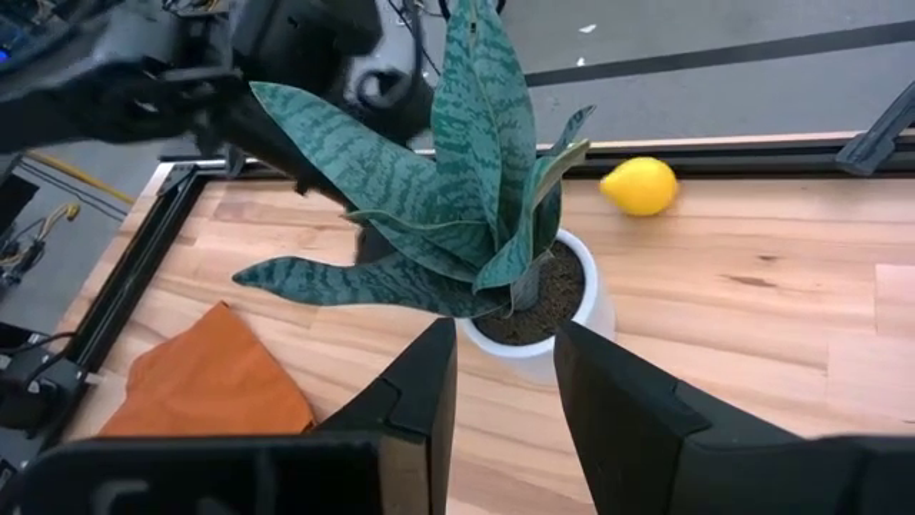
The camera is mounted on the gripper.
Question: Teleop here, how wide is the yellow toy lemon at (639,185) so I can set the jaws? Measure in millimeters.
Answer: about 44 mm

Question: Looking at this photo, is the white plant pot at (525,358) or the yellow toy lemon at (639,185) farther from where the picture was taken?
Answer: the yellow toy lemon

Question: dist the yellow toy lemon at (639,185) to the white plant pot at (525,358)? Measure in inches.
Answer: about 6 in

